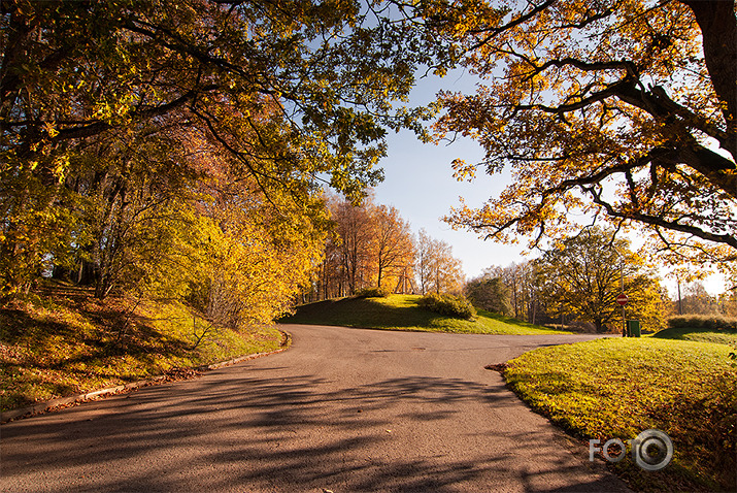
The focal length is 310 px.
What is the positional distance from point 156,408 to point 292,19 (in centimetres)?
691

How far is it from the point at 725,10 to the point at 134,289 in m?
12.5

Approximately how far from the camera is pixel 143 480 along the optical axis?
299 centimetres

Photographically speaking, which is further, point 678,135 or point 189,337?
point 189,337

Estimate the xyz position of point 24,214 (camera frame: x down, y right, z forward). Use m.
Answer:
(-0.48, -5.12, 4.67)

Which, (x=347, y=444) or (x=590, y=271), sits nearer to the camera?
(x=347, y=444)

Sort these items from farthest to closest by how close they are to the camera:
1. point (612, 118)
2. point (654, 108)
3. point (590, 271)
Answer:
1. point (590, 271)
2. point (612, 118)
3. point (654, 108)

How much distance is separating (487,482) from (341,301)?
29323mm

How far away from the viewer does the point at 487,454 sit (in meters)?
3.75

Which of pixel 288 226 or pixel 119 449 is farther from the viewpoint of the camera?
pixel 288 226

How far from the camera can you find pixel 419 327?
21641 millimetres

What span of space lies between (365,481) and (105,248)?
8.49 m

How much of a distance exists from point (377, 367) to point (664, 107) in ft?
27.9

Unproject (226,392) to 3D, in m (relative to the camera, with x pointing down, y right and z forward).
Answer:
(2.73, -2.66, 5.87)

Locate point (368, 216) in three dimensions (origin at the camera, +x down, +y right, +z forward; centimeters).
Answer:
(-352, 0, 3631)

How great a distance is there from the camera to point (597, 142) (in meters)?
6.20

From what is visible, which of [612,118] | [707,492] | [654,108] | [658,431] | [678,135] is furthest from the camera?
[612,118]

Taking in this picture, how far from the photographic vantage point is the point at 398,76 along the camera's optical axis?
5.84 meters

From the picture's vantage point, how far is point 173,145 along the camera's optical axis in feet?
26.6

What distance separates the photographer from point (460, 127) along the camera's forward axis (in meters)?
7.66

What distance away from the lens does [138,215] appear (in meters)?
7.89

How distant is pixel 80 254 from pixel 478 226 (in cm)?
1026

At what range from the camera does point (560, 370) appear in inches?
323
